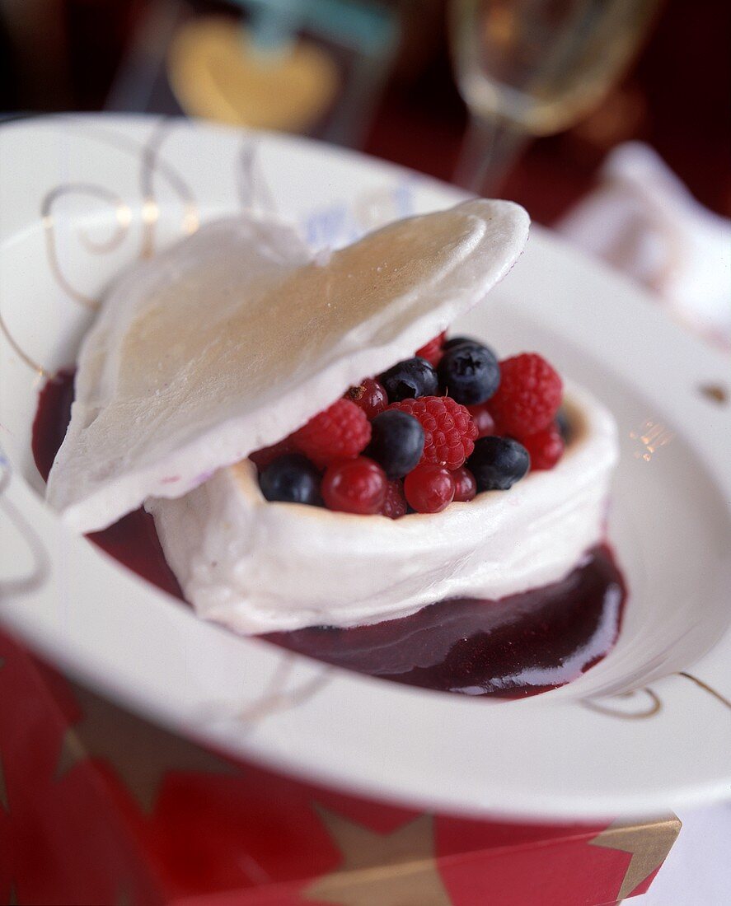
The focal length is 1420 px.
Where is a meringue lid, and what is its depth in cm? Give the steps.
Position in the image: (258, 344)
Edges: (51, 471), (519, 207)
Span in pixels = √((519 − 51)² + (471 − 207)²) = 537 px
True span ≈ 11.2 cm
Depth = focal length × true span ÷ span in pixels = 1420 × 11.2 ÷ 537 = 29.6 cm
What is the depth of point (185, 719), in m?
0.228
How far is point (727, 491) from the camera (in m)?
0.371
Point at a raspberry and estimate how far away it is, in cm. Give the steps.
Position in the image: (442, 429)
Edges: (418, 399), (466, 459)
Span in pixels = √((466 − 418)² + (459 − 399)²) = 77 px
True span ≈ 1.6 cm
Depth = focal length × true span ÷ span in pixels = 1420 × 1.6 ÷ 77 = 29.5 cm
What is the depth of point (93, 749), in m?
0.249
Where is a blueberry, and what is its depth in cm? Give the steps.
Position in the image: (395, 442)
Edges: (395, 408), (396, 478)
Span in pixels = √((396 − 395)² + (478 − 408)²) = 70 px
True span ≈ 1.4 cm
Depth = focal length × true span ÷ span in pixels = 1420 × 1.4 ÷ 70 = 28.4 cm
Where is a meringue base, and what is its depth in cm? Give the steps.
Position in the image: (381, 551)
Edges: (174, 572), (606, 507)
Span in pixels = √((606 − 174)² + (572 − 507)²) = 437 px
True span ≈ 9.1 cm
Depth = focal length × true span ÷ span in pixels = 1420 × 9.1 ÷ 437 = 29.6 cm
